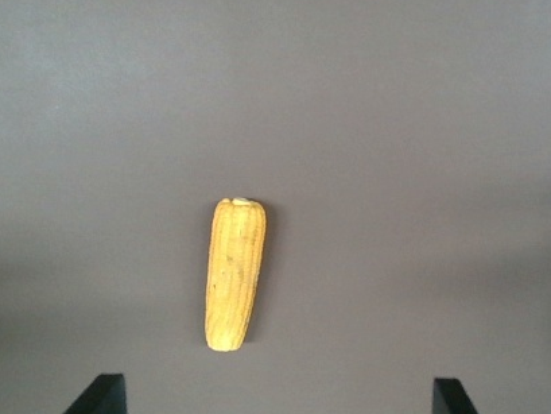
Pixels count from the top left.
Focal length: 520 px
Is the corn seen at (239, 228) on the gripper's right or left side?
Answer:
I'd say left.
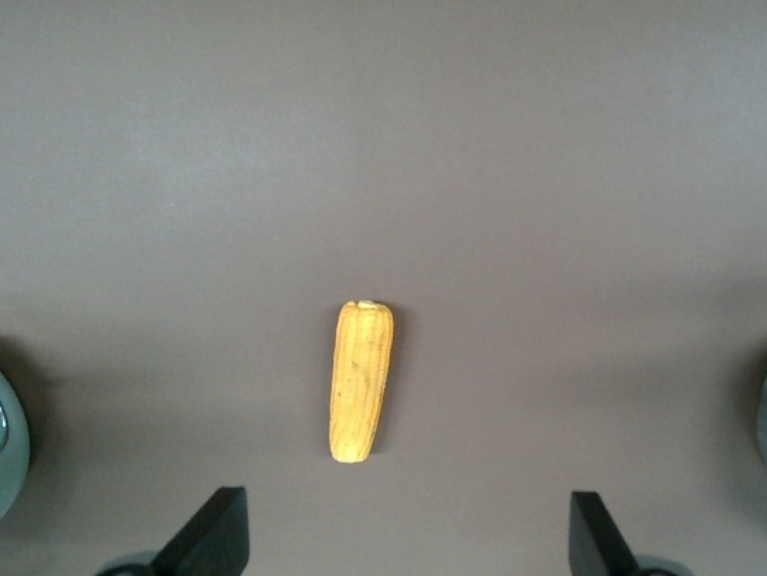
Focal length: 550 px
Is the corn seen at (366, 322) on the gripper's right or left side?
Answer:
I'd say left.
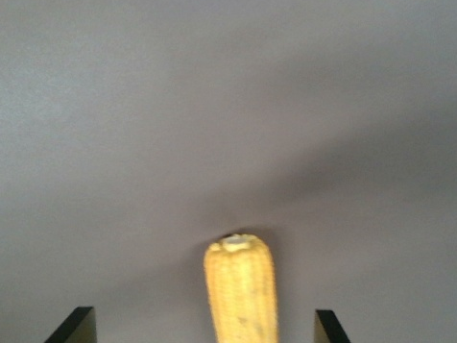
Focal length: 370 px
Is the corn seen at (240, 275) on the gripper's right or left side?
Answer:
I'd say right.
